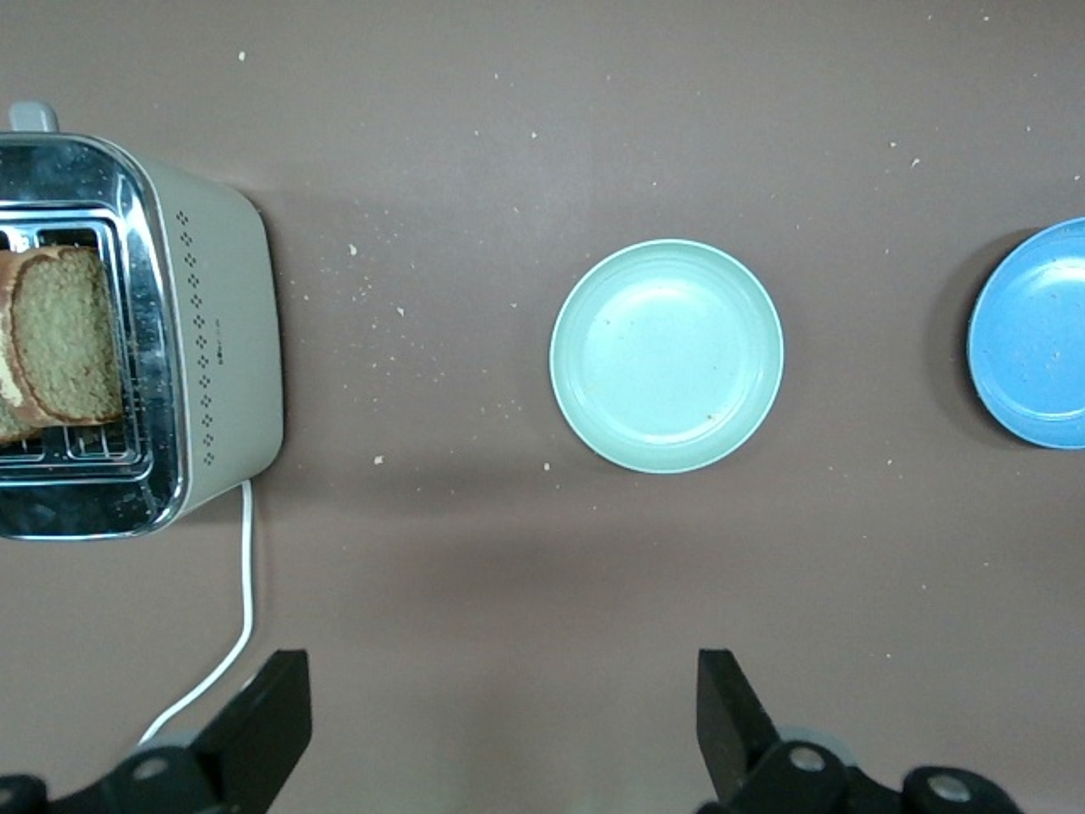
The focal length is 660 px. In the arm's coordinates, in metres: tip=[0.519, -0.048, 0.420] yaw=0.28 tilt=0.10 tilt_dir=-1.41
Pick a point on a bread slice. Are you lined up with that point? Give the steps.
Bread slice: at (58, 351)
Spot straight below the gripper: (542, 394)
Offset right in the image ~ -0.271 m
Offset up in the image ~ 0.061 m
Image right, in the arm's axes = (cos(yaw), sin(yaw)) = (cos(0.28), sin(0.28)) = (0.961, 0.276)
Image up, in the arm's axes = (-sin(yaw), cos(yaw)) = (-0.276, 0.961)
Move = offset right * image right + offset up * image up = -0.271 * (0.961, 0.276) + 0.061 * (-0.276, 0.961) = (-0.277, -0.016) m
Target = tip + move = (0.519, -0.048) + (-0.277, -0.016) = (0.242, -0.064) m
Distance to move = sqrt((-0.277)**2 + (-0.016)**2) = 0.277 m
Lined up (within 0.02 m)? 0.277 >= 0.02, so no
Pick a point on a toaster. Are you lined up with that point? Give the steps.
Toaster: at (178, 241)
Spot straight below the gripper: (542, 394)
Offset right in the image ~ -0.222 m
Offset up in the image ~ 0.125 m
Image right, in the arm's axes = (cos(yaw), sin(yaw)) = (cos(0.28), sin(0.28)) = (0.961, 0.276)
Image up, in the arm's axes = (-sin(yaw), cos(yaw)) = (-0.276, 0.961)
Move = offset right * image right + offset up * image up = -0.222 * (0.961, 0.276) + 0.125 * (-0.276, 0.961) = (-0.248, 0.059) m
Target = tip + move = (0.519, -0.048) + (-0.248, 0.059) = (0.271, 0.011) m
Distance to move = sqrt((-0.248)**2 + 0.059**2) = 0.255 m
Lined up (within 0.02 m)? 0.255 >= 0.02, so no
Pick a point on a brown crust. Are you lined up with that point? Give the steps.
Brown crust: at (27, 411)
Spot straight below the gripper: (542, 394)
Offset right in the image ~ -0.281 m
Offset up in the image ~ 0.030 m, after correcting for the viewing angle (in raw pixels, the point is below the landing spot)
Image right, in the arm's axes = (cos(yaw), sin(yaw)) = (cos(0.28), sin(0.28)) = (0.961, 0.276)
Image up, in the arm's axes = (-sin(yaw), cos(yaw)) = (-0.276, 0.961)
Move = offset right * image right + offset up * image up = -0.281 * (0.961, 0.276) + 0.030 * (-0.276, 0.961) = (-0.278, -0.049) m
Target = tip + move = (0.519, -0.048) + (-0.278, -0.049) = (0.241, -0.097) m
Distance to move = sqrt((-0.278)**2 + (-0.049)**2) = 0.282 m
Lined up (within 0.02 m)? 0.282 >= 0.02, so no
